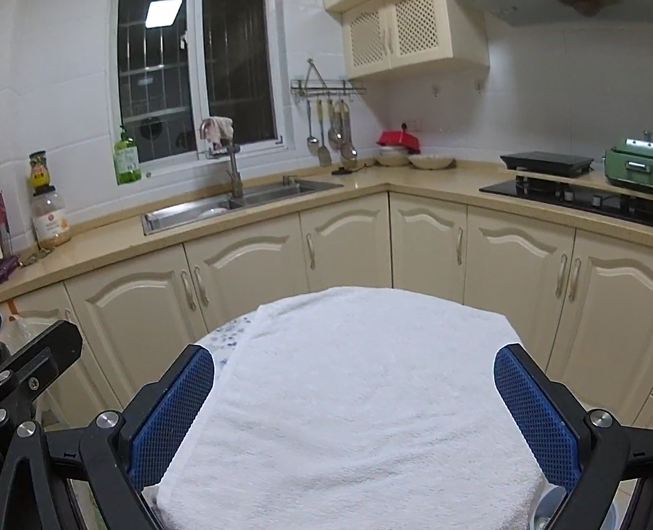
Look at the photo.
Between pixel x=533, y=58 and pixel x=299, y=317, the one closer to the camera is pixel x=299, y=317.
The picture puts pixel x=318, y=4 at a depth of 1.51 m.
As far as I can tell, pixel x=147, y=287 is 0.97 m from the camera.
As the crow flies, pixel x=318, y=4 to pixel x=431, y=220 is 1.41 m.
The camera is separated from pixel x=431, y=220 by 1.22 m.
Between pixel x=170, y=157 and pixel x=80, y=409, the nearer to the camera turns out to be pixel x=80, y=409.
